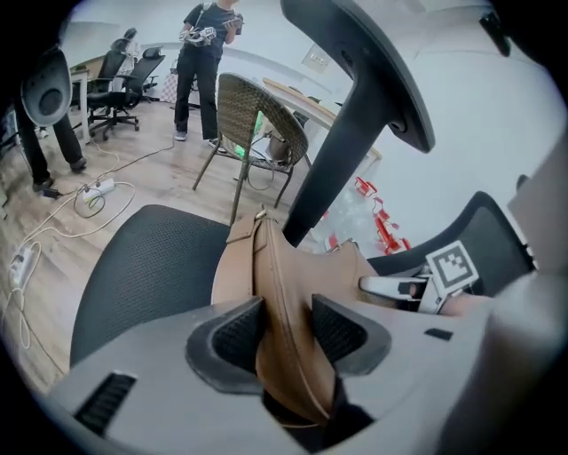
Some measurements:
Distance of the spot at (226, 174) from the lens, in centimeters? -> 105.8 cm, roughly.
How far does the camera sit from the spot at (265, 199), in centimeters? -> Close to 108.4 cm.
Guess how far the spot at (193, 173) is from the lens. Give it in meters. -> About 0.880 m.
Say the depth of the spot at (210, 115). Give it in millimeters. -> I'd estimate 1011 mm.
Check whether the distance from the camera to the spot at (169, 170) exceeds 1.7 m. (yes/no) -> No
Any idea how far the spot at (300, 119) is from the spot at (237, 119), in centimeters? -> About 237.7 cm.
